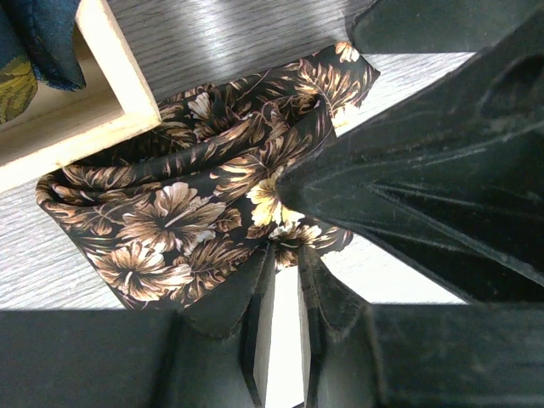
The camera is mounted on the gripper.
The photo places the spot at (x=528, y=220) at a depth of 72 millimeters.
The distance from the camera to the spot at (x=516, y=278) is 83 millimeters.
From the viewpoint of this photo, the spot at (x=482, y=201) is 75 millimeters away.
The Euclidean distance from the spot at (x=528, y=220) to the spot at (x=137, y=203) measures 95 millimeters.
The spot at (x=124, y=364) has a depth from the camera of 32 millimeters.
